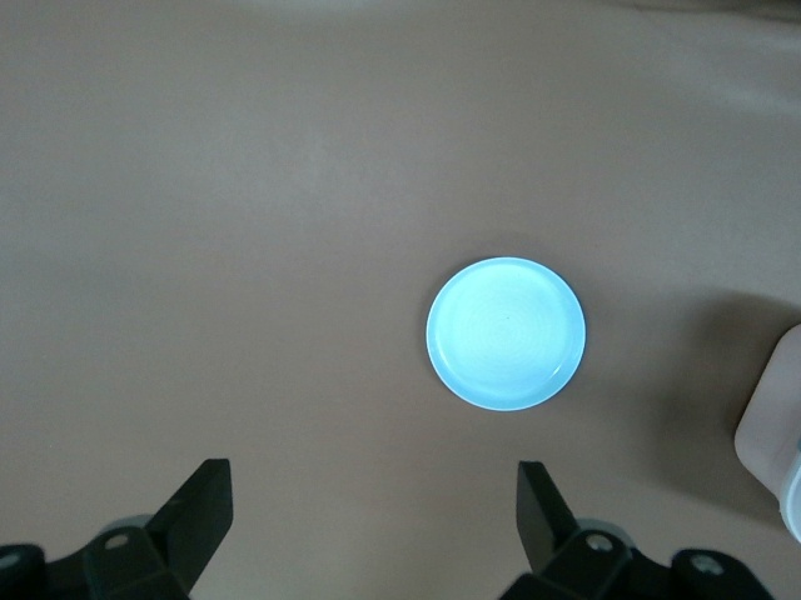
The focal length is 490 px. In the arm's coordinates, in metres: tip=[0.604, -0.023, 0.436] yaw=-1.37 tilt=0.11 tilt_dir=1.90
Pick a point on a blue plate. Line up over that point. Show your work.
Blue plate: at (505, 330)
Where the gripper would land: (433, 320)
Error right in the picture ≈ 0.085 m
Error up in the picture ≈ -0.014 m
Picture right, in the arm's axes = (cos(yaw), sin(yaw)) = (cos(-1.37), sin(-1.37)) = (0.199, -0.980)
Picture up, in the arm's axes = (-sin(yaw), cos(yaw)) = (0.980, 0.199)
Move = error right × picture right + error up × picture up = 0.085 × (0.199, -0.980) + (-0.014) × (0.980, 0.199) = (0.003, -0.086) m
Goal = tip + move = (0.604, -0.023) + (0.003, -0.086) = (0.607, -0.109) m
Length of the move = √(0.003² + (-0.086)²) = 0.086 m
Lined up before moving (within 0.02 m)? 0.086 ≥ 0.02, so no
